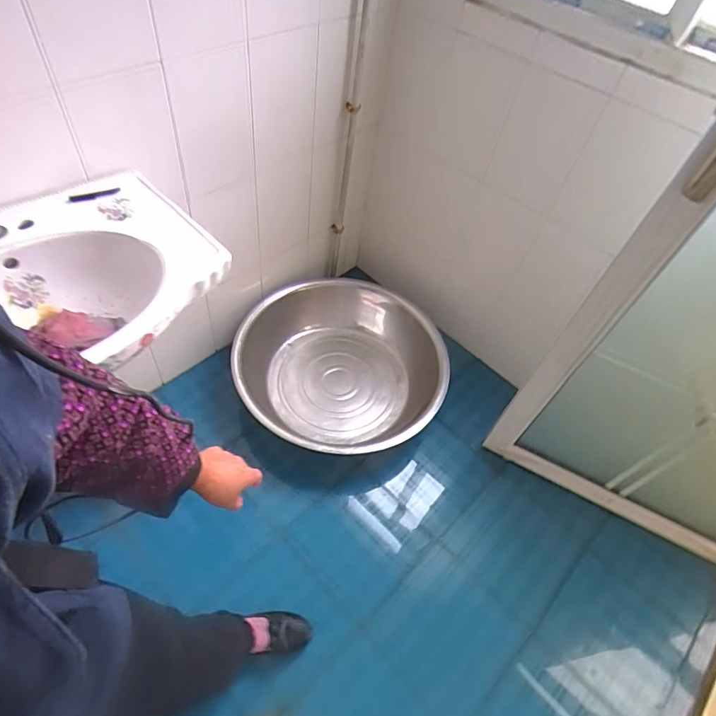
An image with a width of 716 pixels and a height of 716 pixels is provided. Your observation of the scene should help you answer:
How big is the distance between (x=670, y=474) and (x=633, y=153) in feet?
2.433

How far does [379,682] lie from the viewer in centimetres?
103.9

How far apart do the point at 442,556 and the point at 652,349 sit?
27.62 inches

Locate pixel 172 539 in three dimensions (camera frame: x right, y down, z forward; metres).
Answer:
(-0.474, 0.461, 1.161)

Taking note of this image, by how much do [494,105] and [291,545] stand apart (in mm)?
1145

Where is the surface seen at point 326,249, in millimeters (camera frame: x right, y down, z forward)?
(-103, -342, 1468)

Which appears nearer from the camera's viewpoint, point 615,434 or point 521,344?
point 615,434

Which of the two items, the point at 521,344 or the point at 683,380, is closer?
the point at 683,380

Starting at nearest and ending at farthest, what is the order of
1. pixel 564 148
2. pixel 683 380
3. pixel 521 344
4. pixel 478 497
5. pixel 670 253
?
pixel 670 253
pixel 683 380
pixel 564 148
pixel 478 497
pixel 521 344

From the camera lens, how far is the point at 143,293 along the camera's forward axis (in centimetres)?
81.4

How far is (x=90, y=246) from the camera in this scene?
2.613 ft

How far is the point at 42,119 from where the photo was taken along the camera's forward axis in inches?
29.77

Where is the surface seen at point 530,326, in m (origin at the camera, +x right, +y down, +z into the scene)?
(0.558, -0.103, 1.541)

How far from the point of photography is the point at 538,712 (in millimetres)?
1044

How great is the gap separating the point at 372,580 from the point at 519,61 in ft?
3.876

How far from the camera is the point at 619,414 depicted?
1093 mm

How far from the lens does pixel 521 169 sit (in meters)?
1.149

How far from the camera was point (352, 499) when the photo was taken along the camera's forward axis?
4.148 feet

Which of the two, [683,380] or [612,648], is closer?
[683,380]

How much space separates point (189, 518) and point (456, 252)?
3.597ft

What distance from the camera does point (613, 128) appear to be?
3.129 feet

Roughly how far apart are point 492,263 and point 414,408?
1.647ft

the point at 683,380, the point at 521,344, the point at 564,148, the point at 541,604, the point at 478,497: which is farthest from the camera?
the point at 521,344
